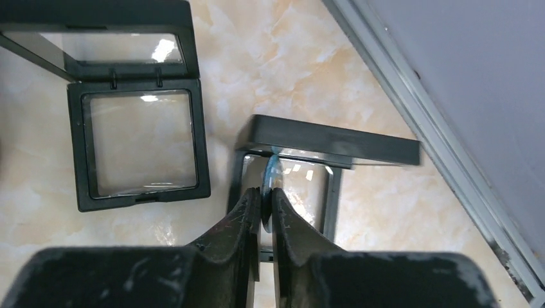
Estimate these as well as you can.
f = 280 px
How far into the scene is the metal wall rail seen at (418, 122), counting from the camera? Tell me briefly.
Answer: About 20.1cm from the camera.
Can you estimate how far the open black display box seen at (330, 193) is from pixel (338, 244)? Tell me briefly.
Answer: Just about 3.5cm.
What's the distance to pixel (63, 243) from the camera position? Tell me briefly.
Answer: Somewhere near 15.3cm.
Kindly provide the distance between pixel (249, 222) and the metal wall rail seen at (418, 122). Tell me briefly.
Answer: 16.2cm or so.
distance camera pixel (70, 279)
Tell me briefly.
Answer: Estimated at 3.1cm.
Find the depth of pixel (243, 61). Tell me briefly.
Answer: 17.7cm.
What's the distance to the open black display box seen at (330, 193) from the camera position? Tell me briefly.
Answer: That's 18.3cm.
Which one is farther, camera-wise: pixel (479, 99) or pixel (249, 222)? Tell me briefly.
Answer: Pixel (479, 99) is farther.
